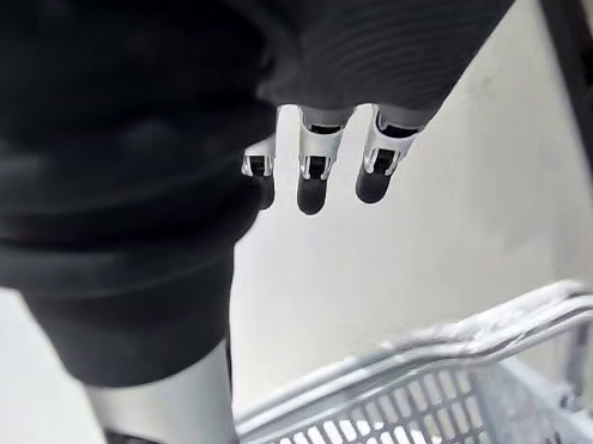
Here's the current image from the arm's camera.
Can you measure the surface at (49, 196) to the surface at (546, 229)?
0.749 m
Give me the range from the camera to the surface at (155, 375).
0.057 m
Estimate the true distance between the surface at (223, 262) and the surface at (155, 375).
0.022 m
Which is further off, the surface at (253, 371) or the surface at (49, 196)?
the surface at (253, 371)
